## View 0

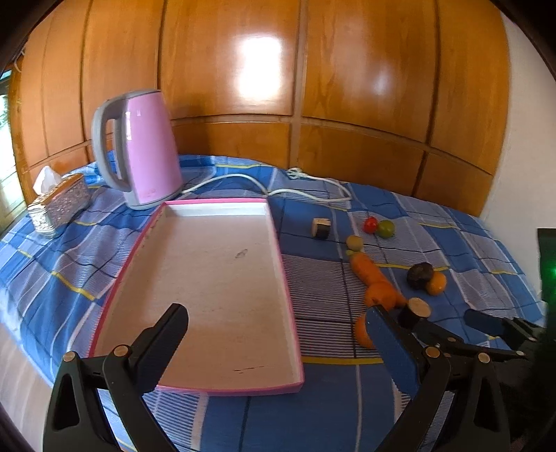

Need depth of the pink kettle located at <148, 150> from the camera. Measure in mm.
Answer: about 324 millimetres
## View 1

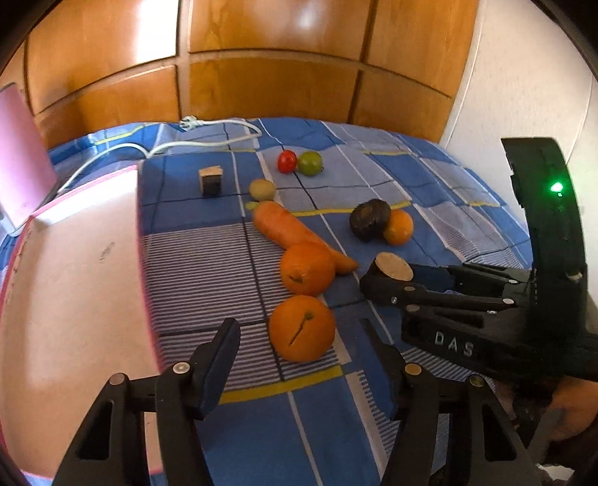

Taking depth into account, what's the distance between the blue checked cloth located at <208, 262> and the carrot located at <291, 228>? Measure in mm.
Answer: about 73 millimetres
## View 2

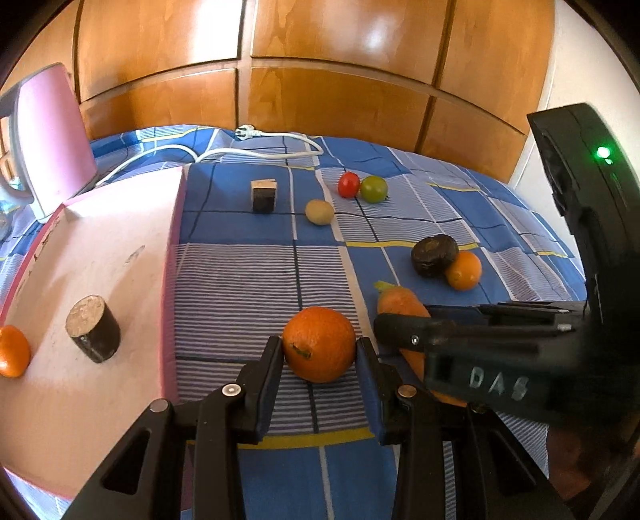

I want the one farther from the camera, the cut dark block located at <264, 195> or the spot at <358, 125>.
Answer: the spot at <358, 125>
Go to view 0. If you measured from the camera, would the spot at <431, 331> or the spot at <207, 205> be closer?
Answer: the spot at <431, 331>
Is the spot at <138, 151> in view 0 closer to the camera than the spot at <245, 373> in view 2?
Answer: no
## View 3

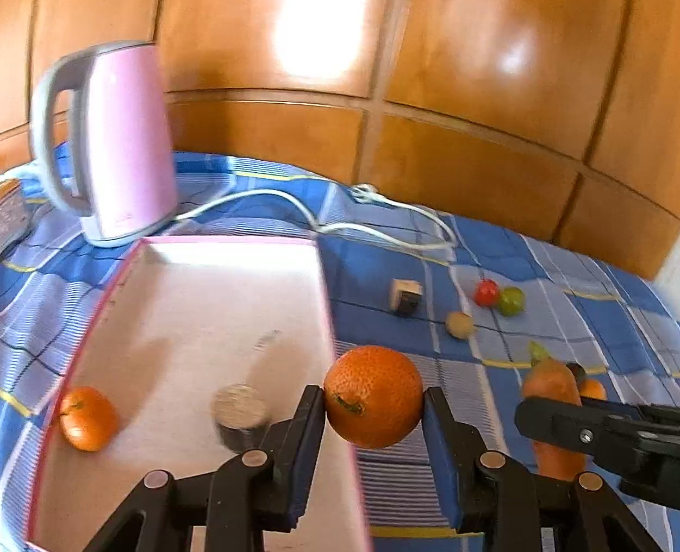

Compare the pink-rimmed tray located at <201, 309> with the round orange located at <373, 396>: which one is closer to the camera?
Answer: the round orange
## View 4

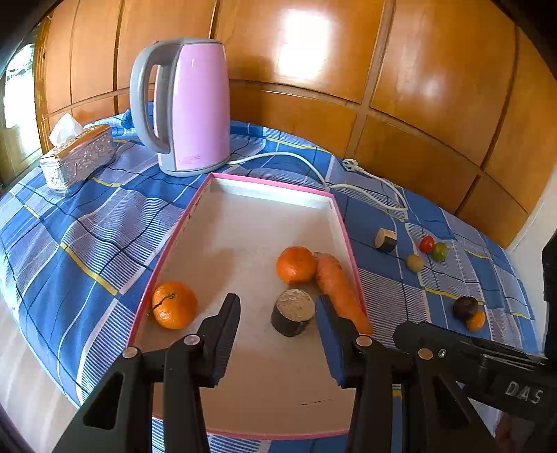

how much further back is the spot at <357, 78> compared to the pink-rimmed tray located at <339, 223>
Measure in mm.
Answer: about 79 millimetres
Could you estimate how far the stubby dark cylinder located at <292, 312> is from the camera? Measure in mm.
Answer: about 166 millimetres
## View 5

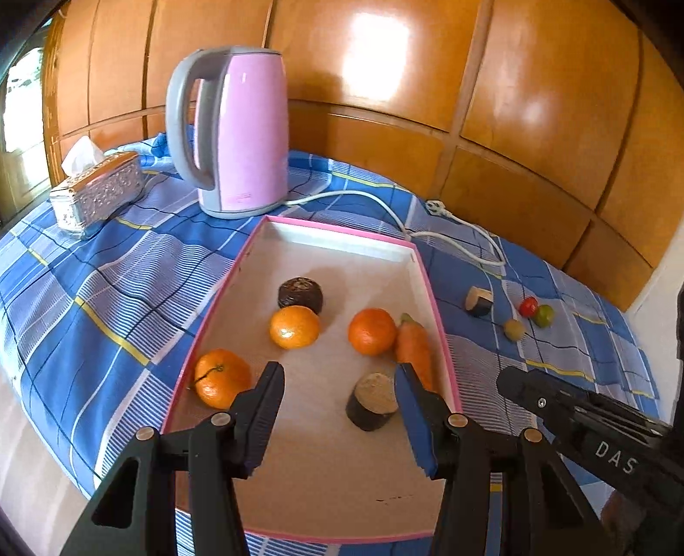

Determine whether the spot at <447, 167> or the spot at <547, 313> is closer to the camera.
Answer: the spot at <547, 313>
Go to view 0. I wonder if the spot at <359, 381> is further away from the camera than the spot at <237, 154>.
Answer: no
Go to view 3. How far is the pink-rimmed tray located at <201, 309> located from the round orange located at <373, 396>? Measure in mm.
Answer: about 213 millimetres
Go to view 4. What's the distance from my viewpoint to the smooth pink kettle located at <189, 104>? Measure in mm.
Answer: about 255 millimetres
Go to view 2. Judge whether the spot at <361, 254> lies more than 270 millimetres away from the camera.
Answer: no
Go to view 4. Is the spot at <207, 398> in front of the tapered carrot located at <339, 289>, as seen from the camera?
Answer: yes
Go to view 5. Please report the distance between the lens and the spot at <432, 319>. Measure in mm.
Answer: about 233 millimetres
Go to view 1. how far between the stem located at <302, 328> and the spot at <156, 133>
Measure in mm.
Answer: about 423 millimetres
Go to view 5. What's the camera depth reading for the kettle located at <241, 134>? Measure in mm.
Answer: about 281 millimetres
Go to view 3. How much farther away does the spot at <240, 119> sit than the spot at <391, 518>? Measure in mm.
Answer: about 327 millimetres
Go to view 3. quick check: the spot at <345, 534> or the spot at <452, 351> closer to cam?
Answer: the spot at <345, 534>
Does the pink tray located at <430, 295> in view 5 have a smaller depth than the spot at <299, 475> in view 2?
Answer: no
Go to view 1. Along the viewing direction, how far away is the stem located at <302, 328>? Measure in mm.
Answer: about 118 millimetres
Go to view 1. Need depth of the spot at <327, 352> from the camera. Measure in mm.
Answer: about 137 millimetres
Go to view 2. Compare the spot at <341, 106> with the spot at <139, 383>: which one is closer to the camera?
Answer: the spot at <139, 383>
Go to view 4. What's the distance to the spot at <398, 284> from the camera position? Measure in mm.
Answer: about 248 millimetres
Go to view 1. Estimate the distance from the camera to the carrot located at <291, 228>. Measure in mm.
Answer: about 188 millimetres
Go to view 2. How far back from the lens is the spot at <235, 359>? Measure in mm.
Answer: about 129 millimetres
